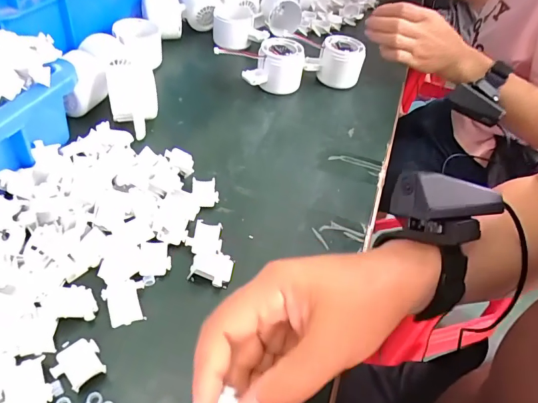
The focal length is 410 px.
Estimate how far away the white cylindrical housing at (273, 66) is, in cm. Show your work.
Edge pixels: (242, 71), (303, 71)
Actual span ≈ 8.0 cm
Span in pixels = 303 - 242 = 61 px
Depth = focal length · actual span / span in pixels = 410 · 8.0 / 61 = 53.8 cm
